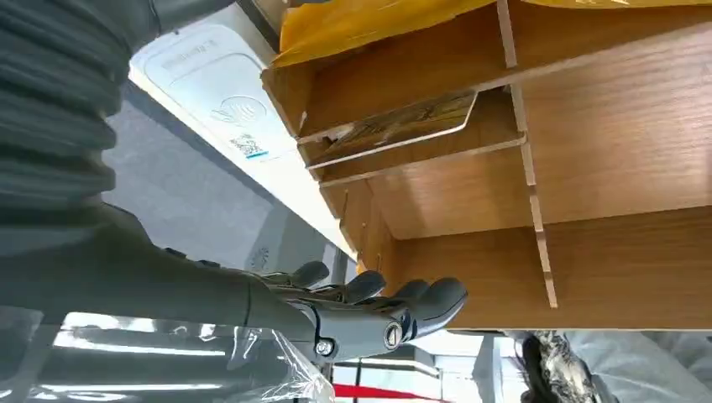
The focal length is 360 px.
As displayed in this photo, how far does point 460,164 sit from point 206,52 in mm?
154

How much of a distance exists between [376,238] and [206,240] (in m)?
2.467

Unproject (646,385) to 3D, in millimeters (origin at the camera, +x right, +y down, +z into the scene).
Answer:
(399, 251, 496)

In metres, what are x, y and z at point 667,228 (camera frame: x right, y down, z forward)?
(0.162, 0.013, 0.188)

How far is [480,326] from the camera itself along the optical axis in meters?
0.206

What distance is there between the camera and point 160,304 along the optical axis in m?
0.073

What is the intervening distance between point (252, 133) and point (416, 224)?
0.130m

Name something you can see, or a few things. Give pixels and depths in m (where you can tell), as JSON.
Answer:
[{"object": "white card reader", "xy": [227, 110], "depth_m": 0.236}, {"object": "yellowish card", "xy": [404, 123]}]

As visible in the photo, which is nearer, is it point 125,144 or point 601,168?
point 601,168

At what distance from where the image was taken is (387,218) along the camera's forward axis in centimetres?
24.9

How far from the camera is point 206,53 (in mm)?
198

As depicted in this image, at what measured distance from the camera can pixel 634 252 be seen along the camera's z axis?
0.620ft

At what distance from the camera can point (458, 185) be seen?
216 millimetres

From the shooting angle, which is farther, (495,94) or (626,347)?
(626,347)

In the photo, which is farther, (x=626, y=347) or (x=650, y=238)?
(x=626, y=347)

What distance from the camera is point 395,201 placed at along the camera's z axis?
237mm

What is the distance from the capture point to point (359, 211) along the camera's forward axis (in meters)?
0.220

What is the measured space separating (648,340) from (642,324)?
0.472m
